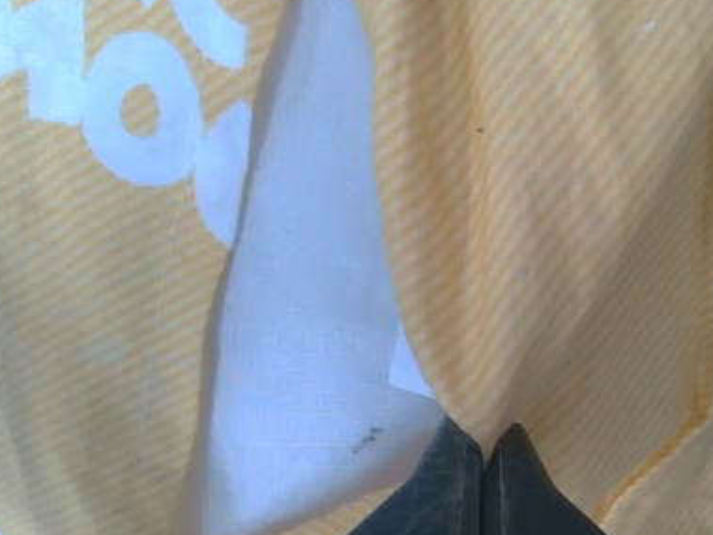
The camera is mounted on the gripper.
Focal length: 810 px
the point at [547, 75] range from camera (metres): 0.12
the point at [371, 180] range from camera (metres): 0.14
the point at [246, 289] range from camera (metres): 0.15
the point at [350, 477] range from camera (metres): 0.16
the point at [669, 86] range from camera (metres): 0.12
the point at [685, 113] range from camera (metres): 0.12
